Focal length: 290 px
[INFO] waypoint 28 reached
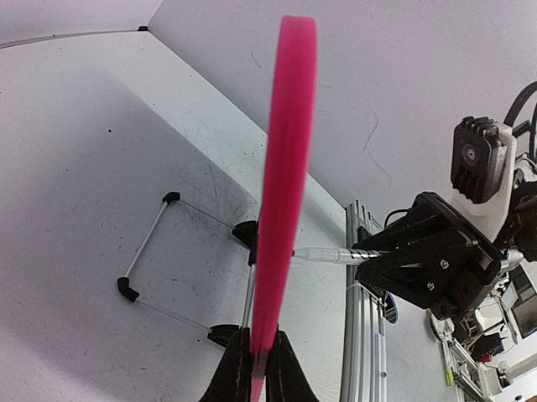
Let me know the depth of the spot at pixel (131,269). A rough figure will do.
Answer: 0.26 meters.
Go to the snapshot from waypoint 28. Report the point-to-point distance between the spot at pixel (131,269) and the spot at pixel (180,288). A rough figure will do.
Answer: 0.06 meters.
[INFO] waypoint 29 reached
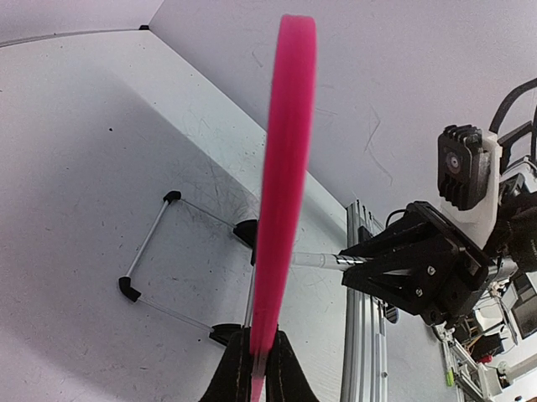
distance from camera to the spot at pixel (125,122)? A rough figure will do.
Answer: 0.37 meters.
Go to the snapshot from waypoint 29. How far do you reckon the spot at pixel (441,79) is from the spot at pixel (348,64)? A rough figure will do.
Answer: 0.23 meters.
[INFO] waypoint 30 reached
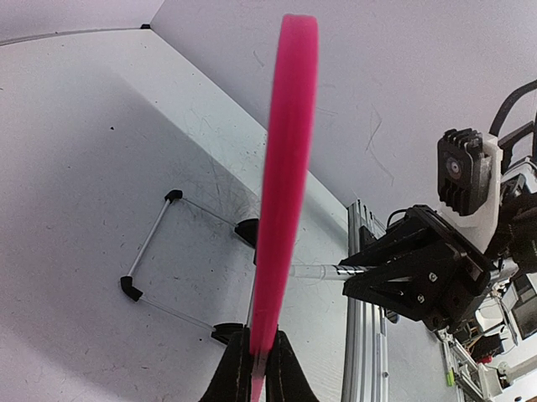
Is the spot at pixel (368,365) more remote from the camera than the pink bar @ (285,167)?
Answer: Yep.
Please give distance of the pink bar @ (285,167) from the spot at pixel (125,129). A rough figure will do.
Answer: 0.38 meters.
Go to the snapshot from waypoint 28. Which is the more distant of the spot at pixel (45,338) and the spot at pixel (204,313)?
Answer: The spot at pixel (204,313).
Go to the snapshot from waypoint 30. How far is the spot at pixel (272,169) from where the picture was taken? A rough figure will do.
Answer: 0.05 meters.
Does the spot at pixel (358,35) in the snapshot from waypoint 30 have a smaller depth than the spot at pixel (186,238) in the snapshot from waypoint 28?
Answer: Nope.
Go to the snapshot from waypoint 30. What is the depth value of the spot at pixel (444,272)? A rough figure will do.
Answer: 0.16 meters.
